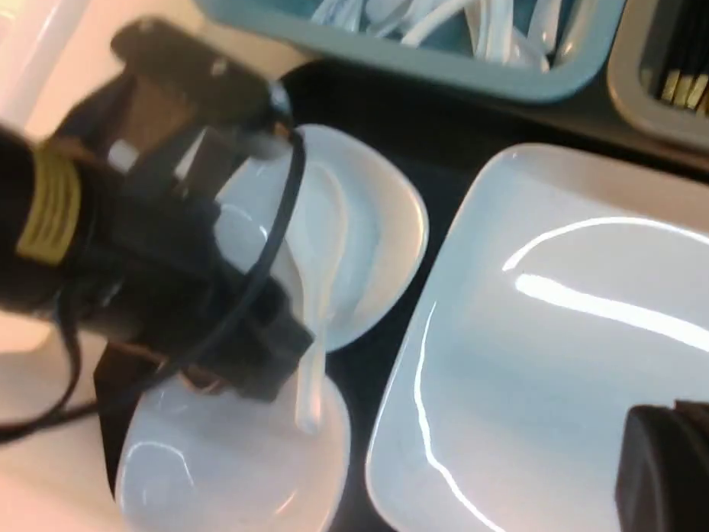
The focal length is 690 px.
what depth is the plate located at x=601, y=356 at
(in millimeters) About 369 mm.
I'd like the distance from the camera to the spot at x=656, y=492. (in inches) About 3 in.
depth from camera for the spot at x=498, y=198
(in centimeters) About 40 cm.
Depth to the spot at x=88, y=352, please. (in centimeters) About 46 cm.
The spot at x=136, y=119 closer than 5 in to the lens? Nope.
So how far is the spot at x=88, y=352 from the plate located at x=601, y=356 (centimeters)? About 32 cm.
